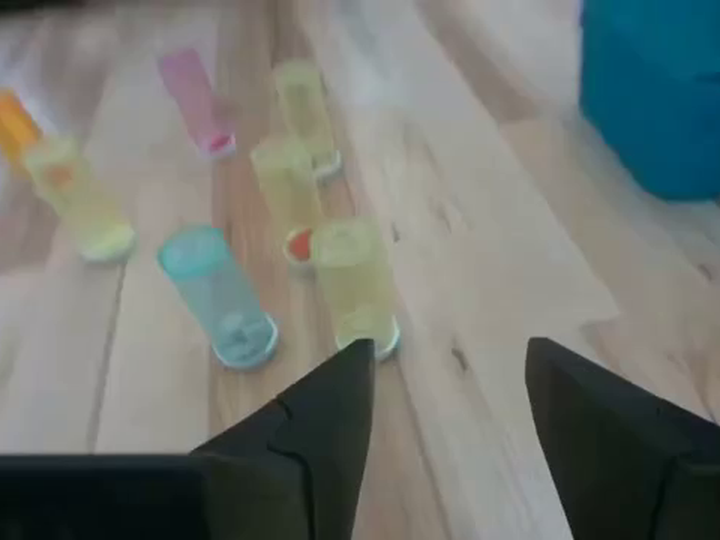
1. Pixel <17, 110> — depth?
a) 0.443 metres
b) 0.273 metres
c) 0.720 metres
d) 1.168 metres
b
2. Kindly provide the distance between pixel <462, 356> and pixel <192, 468>.
a) 0.079 metres
b) 0.170 metres
b
3. If I'm looking through this camera, how far away is pixel <453, 171>?
a) 0.543 metres
b) 0.271 metres
b
4. Give the depth of pixel <456, 179> relative to the camera.
a) 0.481 metres
b) 0.082 metres
c) 0.148 metres
d) 0.267 metres
d
5. Is the camera more than 0.1 metres away from pixel <462, 356>?
a) Yes
b) No
a
